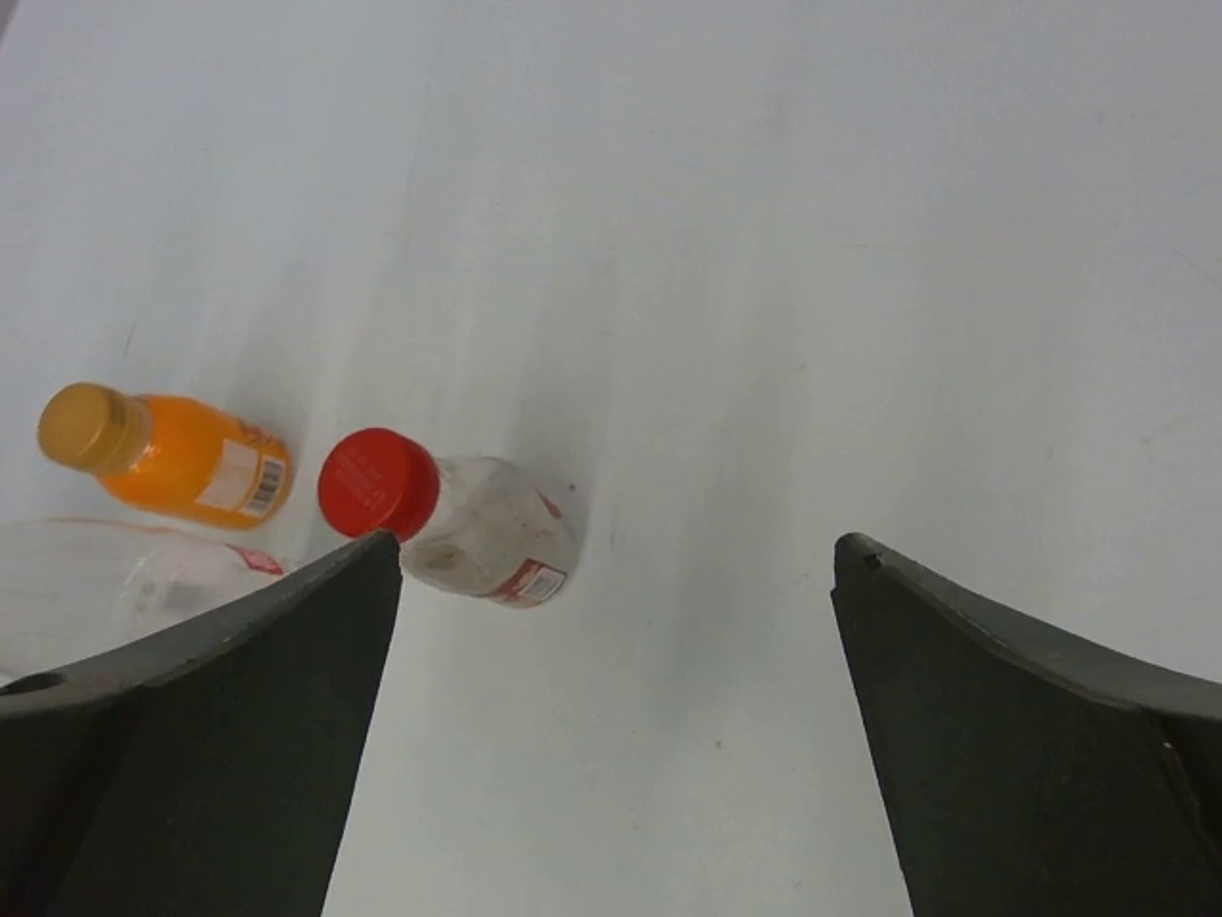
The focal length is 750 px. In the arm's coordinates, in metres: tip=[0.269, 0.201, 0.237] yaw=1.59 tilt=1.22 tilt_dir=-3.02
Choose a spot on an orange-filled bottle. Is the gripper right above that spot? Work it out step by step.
Orange-filled bottle: pixel (172, 457)
Going straight down, the gripper lands at: (748, 640)
Error right in the picture: about -0.260 m
Error up in the picture: about 0.085 m
Picture right, in the arm's axes = (cos(yaw), sin(yaw)) = (cos(1.59), sin(1.59)) = (-0.019, 1.000)
Picture up, in the arm's axes = (-sin(yaw), cos(yaw)) = (-1.000, -0.019)
Move = error right * picture right + error up * picture up = -0.260 * (-0.019, 1.000) + 0.085 * (-1.000, -0.019) = (-0.080, -0.262) m
New position = tip + move = (0.269, 0.201) + (-0.080, -0.262) = (0.189, -0.061) m
Length of the move = sqrt((-0.080)^2 + (-0.262)^2) = 0.274 m
Lined up (within 0.02 m)? 0.274 >= 0.02, so no
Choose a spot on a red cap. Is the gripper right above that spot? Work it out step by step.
Red cap: pixel (379, 478)
Going straight down, the gripper lands at: (748, 640)
Error right in the picture: about -0.104 m
Error up in the picture: about 0.044 m
Picture right, in the arm's axes = (cos(yaw), sin(yaw)) = (cos(1.59), sin(1.59)) = (-0.019, 1.000)
Picture up, in the arm's axes = (-sin(yaw), cos(yaw)) = (-1.000, -0.019)
Move = error right * picture right + error up * picture up = -0.104 * (-0.019, 1.000) + 0.044 * (-1.000, -0.019) = (-0.042, -0.105) m
New position = tip + move = (0.269, 0.201) + (-0.042, -0.105) = (0.227, 0.096) m
Length of the move = sqrt((-0.042)^2 + (-0.105)^2) = 0.113 m
Lined up (within 0.02 m)? 0.113 >= 0.02, so no
